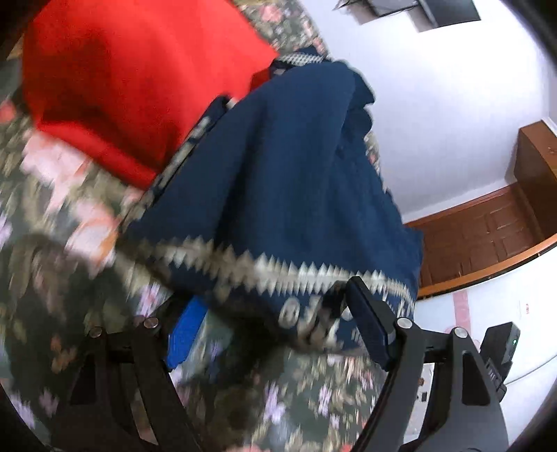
point (124, 145) depth estimate: 8.4 cm.
measured distance point (318, 166) to point (196, 167): 5.5 cm.
measured depth of point (318, 166): 9.7 cm.
lens-to-point (111, 309) distance: 6.9 cm.
depth of point (196, 167): 8.4 cm.
farther item, point (279, 304) vs point (426, 167): Point (426, 167).
lens-to-point (199, 225) distance: 8.5 cm.
